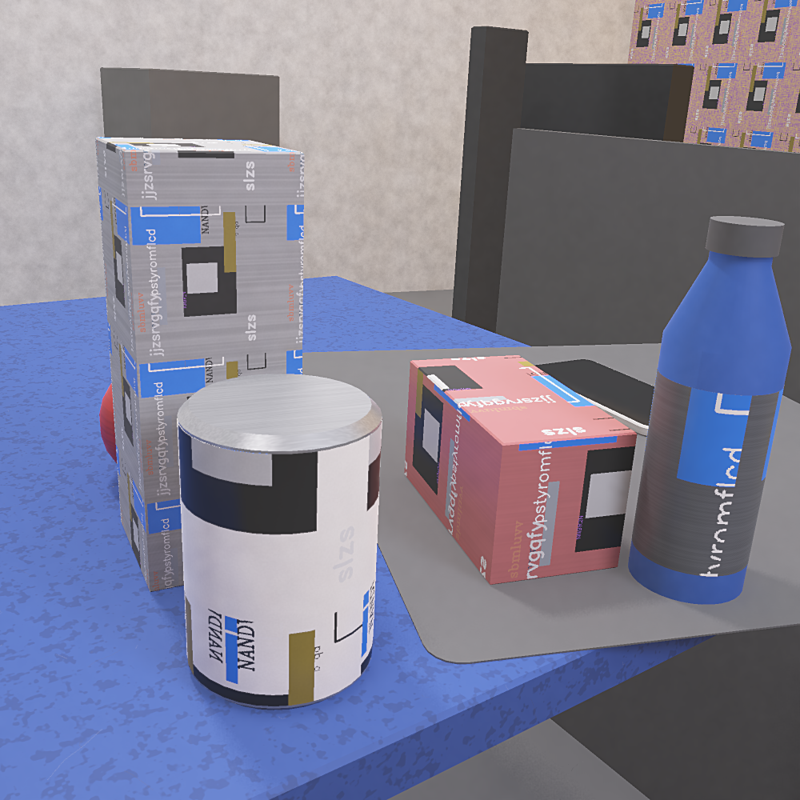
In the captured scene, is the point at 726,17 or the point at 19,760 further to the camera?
the point at 726,17

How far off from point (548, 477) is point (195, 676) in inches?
6.93

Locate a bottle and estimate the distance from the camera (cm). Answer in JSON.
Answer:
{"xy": [713, 420], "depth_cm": 37.6}

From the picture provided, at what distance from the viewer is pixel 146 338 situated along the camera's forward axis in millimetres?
356

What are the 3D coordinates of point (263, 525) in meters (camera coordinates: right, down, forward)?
(-0.046, 0.042, 0.294)

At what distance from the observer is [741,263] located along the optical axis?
1.203 ft

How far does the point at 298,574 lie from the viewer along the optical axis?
302 mm

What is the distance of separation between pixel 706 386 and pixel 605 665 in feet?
0.422

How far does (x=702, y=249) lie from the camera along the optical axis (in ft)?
3.204

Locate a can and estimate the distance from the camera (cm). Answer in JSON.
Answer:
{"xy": [279, 537], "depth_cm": 29.5}

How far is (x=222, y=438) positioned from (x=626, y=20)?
14.298ft

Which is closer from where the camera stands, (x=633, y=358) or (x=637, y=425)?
(x=637, y=425)

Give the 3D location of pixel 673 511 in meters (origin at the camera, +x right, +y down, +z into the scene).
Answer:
(0.124, 0.051, 0.396)

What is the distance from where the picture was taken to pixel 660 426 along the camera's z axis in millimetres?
395

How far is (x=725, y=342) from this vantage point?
1.202ft

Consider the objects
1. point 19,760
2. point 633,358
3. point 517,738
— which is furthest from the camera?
point 517,738

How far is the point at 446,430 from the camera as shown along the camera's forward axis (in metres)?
0.454

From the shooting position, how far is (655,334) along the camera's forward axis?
1048 millimetres

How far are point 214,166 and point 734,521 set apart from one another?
0.892 ft
